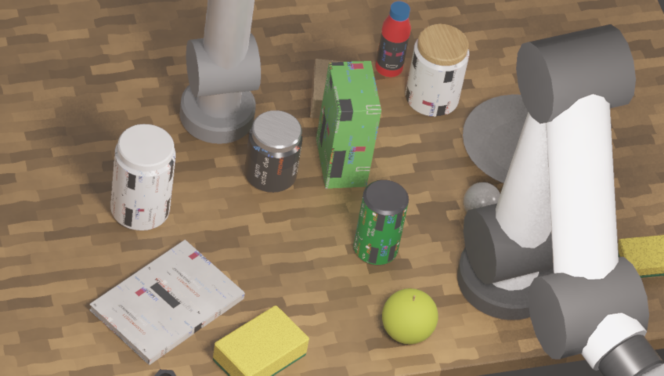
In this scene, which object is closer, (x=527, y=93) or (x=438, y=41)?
(x=527, y=93)

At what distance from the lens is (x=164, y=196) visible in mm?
3775

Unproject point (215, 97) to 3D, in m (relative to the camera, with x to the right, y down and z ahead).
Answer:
(-0.172, -0.134, 3.896)

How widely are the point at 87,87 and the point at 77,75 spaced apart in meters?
0.028

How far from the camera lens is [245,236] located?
3834mm

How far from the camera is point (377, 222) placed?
375.2 cm

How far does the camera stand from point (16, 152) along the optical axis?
153.05 inches

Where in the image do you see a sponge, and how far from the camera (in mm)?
(261,345), 3660 mm

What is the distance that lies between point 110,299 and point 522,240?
0.585 m

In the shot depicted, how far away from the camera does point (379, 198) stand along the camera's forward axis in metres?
3.750

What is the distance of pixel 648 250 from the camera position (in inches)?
152.45

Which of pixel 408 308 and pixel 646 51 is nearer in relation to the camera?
pixel 408 308

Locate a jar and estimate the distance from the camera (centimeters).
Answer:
(273, 151), 382.1 centimeters

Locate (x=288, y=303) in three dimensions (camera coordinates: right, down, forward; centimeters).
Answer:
(-6.2, 16.5, 376.4)

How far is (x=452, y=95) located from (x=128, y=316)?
0.642 m

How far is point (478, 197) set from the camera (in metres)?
3.866

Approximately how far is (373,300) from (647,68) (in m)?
0.666

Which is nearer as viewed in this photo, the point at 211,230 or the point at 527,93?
the point at 527,93

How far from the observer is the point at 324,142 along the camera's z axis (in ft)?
12.801
